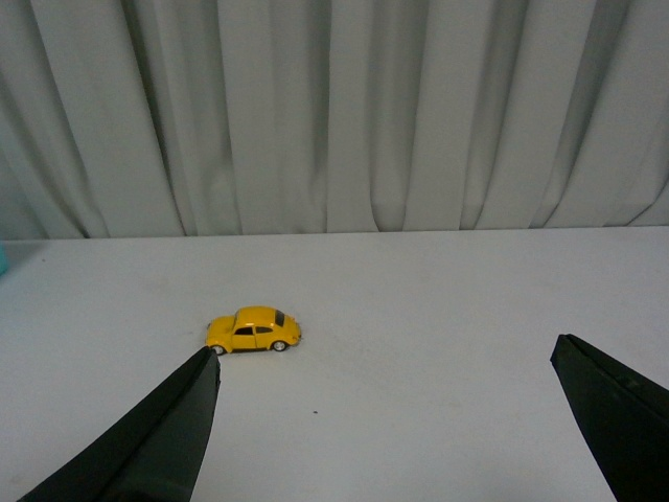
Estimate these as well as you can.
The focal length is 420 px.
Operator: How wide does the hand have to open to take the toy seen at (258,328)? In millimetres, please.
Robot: It's about 46 millimetres across.
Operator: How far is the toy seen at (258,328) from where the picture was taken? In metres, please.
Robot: It's 0.438 metres away.
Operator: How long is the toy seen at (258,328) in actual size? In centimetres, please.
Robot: It's about 9.9 centimetres long.
